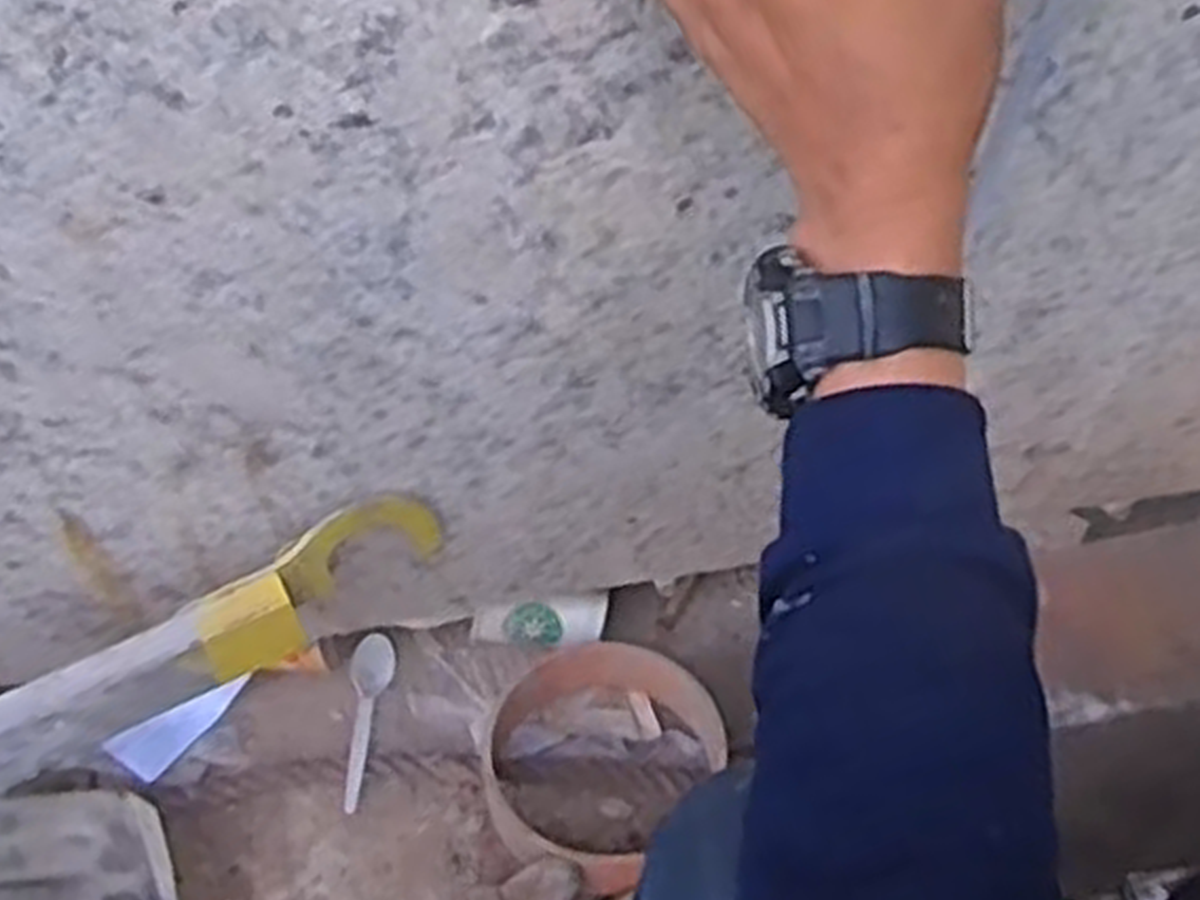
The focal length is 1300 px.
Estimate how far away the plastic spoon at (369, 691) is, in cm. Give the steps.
Edges: (363, 637), (356, 811)
Actual span across the view ≈ 12.7 cm
Apparent span = √((363 - 356)² + (811 - 637)²) = 174 px
Distance = focal length × actual span / apparent span = 1300 × 12.7 / 174 = 94.9 cm
